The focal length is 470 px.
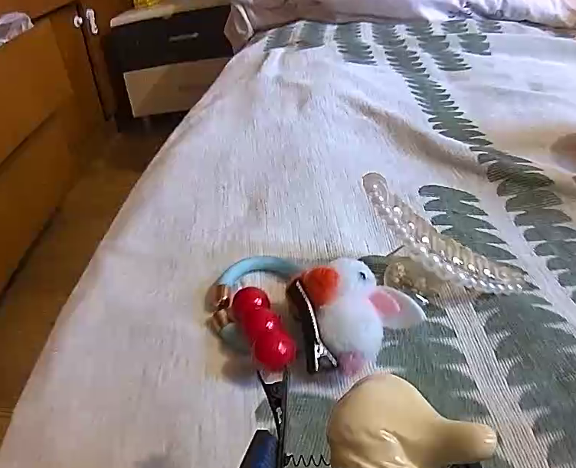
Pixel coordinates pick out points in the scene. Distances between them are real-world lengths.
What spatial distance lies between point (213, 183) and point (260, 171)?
3.8 cm

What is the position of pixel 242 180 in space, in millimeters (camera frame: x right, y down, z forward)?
(-35, -42, 362)

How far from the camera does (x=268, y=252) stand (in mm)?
282

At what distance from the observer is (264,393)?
0.20 meters

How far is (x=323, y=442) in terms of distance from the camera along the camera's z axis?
0.605 ft

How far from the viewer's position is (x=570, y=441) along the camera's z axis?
16.5 cm

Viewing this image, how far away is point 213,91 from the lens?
2.049 feet

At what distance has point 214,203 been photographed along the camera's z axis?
1.132 feet

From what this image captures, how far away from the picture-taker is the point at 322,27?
0.78m

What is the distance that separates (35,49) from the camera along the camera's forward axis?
2.819ft

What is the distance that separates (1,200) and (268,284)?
82.1 cm

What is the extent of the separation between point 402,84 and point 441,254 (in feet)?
1.11

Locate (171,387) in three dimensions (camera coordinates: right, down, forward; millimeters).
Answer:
(-57, 71, 213)

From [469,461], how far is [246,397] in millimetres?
135

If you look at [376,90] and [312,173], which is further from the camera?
[376,90]

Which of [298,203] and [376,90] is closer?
[298,203]

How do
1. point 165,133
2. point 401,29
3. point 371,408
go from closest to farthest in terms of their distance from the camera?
point 371,408 < point 401,29 < point 165,133

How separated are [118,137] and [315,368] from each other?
1.55m

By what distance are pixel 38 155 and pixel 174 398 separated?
0.95 m

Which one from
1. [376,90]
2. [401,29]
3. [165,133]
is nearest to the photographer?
[376,90]

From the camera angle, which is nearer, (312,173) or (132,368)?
(132,368)

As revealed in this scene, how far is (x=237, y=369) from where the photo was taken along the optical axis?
0.22 metres

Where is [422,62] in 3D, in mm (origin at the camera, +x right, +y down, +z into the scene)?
(168, -233, 584)
